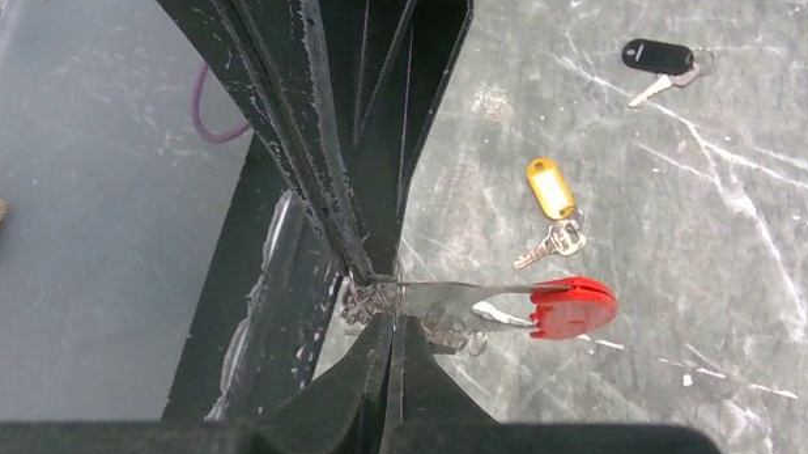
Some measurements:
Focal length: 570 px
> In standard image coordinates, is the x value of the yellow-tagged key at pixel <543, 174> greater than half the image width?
yes
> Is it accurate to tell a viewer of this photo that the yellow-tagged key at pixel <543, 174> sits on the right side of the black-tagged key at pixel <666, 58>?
no
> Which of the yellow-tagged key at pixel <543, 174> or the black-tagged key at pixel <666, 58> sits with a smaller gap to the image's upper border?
the black-tagged key
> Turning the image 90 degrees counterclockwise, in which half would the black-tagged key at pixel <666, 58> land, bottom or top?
top
